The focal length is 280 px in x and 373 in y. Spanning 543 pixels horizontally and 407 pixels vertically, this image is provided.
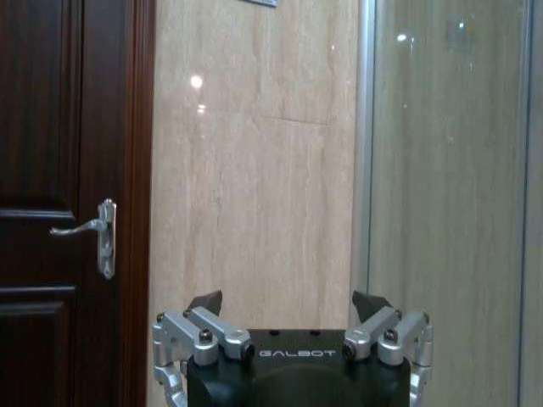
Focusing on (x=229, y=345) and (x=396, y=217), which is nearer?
(x=229, y=345)

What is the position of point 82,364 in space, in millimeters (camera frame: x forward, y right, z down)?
(651, -453, 279)

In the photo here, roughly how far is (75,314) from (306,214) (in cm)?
57.5

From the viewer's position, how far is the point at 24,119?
62.9 cm

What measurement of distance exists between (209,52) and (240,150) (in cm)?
17.8

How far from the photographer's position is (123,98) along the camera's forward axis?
57.6cm

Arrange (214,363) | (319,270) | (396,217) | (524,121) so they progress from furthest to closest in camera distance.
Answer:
(319,270)
(396,217)
(524,121)
(214,363)

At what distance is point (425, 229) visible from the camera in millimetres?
613

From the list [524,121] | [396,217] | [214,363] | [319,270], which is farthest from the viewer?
[319,270]

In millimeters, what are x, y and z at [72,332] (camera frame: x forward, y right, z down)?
(649, -475, 222)

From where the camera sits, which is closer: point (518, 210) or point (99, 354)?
point (518, 210)

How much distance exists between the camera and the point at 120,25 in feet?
2.160

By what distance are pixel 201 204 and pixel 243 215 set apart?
9.5cm

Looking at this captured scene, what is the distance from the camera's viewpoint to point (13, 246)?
62.5cm

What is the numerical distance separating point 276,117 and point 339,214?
237 millimetres

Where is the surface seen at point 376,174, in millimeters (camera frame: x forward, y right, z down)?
(663, 247, -61)

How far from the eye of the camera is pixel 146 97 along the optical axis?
22.65 inches

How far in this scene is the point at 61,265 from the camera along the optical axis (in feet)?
2.113

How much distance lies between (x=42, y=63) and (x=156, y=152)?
322 millimetres

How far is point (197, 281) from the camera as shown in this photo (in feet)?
2.015

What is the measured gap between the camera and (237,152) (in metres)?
0.633

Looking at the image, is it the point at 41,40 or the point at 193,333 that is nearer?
the point at 193,333

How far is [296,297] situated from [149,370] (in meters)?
0.347
